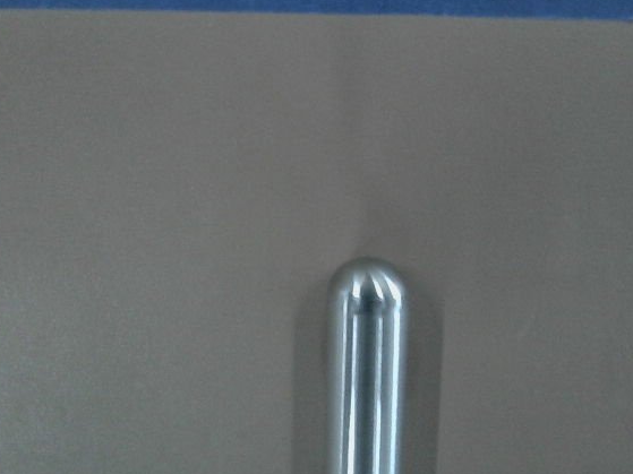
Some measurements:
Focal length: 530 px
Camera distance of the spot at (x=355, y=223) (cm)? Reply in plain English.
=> The depth of the spot at (x=355, y=223) is 16.4 centimeters.
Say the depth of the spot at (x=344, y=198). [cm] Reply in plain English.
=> The camera sees the spot at (x=344, y=198) at a depth of 16.3 centimeters.
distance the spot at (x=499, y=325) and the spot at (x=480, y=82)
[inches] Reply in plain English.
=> Straight-line distance, the spot at (x=499, y=325) to the spot at (x=480, y=82): 3.0 inches.
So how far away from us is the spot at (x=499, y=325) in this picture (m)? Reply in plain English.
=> The estimated depth of the spot at (x=499, y=325) from the camera is 0.171 meters.
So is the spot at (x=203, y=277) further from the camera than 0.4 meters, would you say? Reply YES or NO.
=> NO
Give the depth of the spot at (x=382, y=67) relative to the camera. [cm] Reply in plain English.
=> The spot at (x=382, y=67) is at a depth of 15.3 centimeters.
